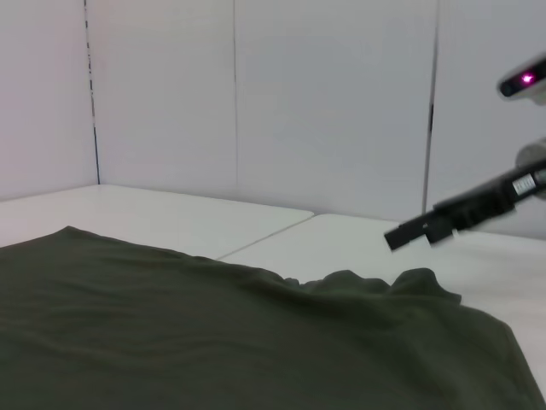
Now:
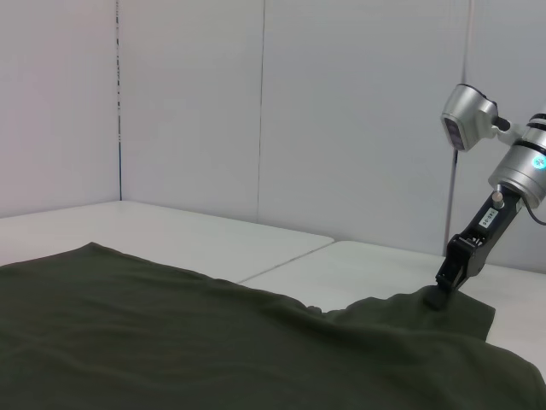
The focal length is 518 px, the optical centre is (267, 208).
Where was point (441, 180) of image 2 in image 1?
[417, 149]
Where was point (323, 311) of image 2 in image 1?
[301, 282]
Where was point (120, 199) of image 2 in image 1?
[98, 183]
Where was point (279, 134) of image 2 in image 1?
[255, 110]
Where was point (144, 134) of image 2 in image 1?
[119, 116]
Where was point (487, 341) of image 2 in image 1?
[462, 303]
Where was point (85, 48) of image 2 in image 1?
[53, 29]
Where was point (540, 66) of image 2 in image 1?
[511, 29]
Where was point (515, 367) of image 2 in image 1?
[487, 326]
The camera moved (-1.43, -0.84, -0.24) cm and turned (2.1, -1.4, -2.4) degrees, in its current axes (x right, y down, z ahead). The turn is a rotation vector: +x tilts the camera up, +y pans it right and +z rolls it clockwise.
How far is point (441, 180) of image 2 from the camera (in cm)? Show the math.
Same point in image 1: (417, 149)
Lens distortion: small
With the camera's turn undone = (417, 149) rotated by (-2.1, 1.4, 2.4) degrees = (432, 174)
Shift in x = 432 - 441 = -9 px, too small to triangulate
Estimated depth ~ 82.4 cm
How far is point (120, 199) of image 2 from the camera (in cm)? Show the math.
Same point in image 1: (98, 183)
Lens distortion: small
With the camera's turn undone = (98, 183) rotated by (-2.1, 1.4, 2.4) degrees = (113, 195)
Shift in x = 113 - 120 = -7 px, too small to triangulate
Estimated depth ~ 120.2 cm
